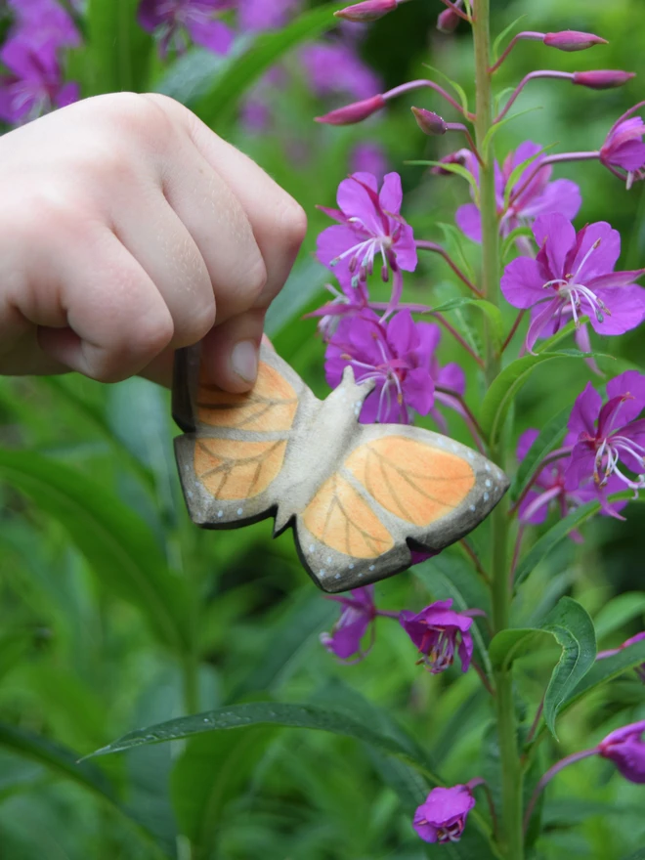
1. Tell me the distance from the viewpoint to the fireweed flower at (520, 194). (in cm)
44.6 cm
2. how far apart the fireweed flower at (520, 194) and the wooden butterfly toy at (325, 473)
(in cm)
11.3 cm
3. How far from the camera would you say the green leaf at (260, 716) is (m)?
0.428 m
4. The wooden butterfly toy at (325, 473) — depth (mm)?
398 mm
